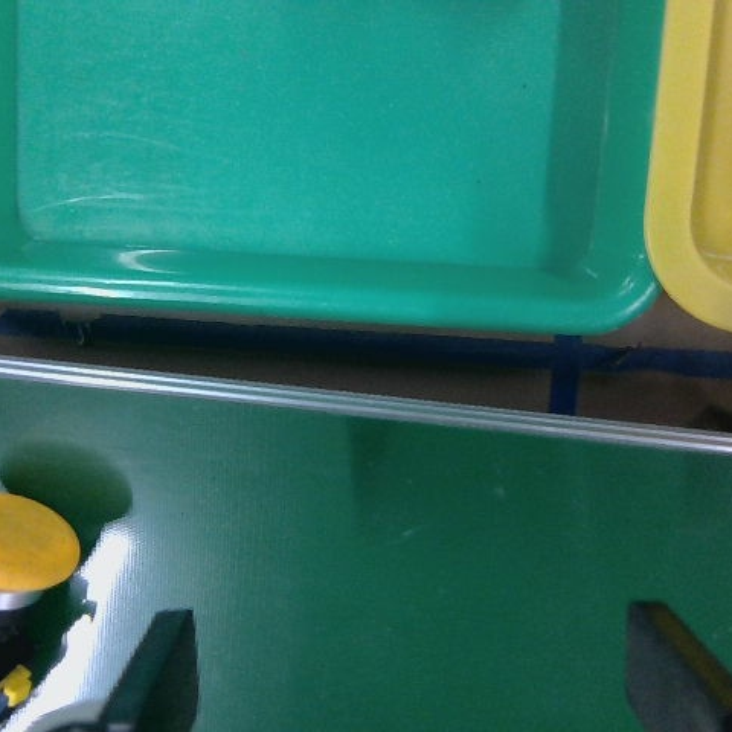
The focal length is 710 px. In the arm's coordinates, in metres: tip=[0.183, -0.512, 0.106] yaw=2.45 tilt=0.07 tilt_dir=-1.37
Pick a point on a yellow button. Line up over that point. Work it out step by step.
Yellow button: pixel (6, 542)
Where the gripper would land: (403, 559)
Gap right in the image ≈ -0.108 m
Gap up in the image ≈ 0.009 m
Image right, in the arm's axes = (cos(yaw), sin(yaw)) = (cos(2.45), sin(2.45)) = (-0.770, 0.638)
Image up, in the arm's axes = (-sin(yaw), cos(yaw)) = (-0.638, -0.770)
Move = gap right × image right + gap up × image up = -0.108 × (-0.770, 0.638) + 0.009 × (-0.638, -0.770) = (0.077, -0.076) m
Target = tip + move = (0.183, -0.512) + (0.077, -0.076) = (0.260, -0.588) m
Length of the move = √(0.077² + (-0.076)²) = 0.108 m
Already lined up (within 0.02 m)? 0.108 ≥ 0.02, so no
